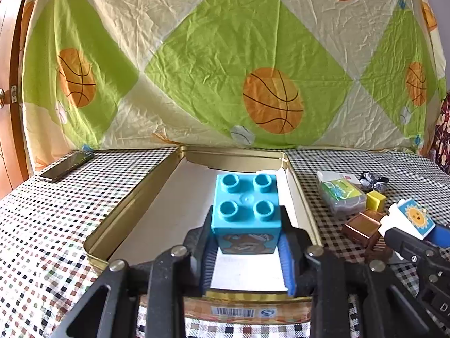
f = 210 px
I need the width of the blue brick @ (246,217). 0.031 meters
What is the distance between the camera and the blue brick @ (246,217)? 0.090 meters
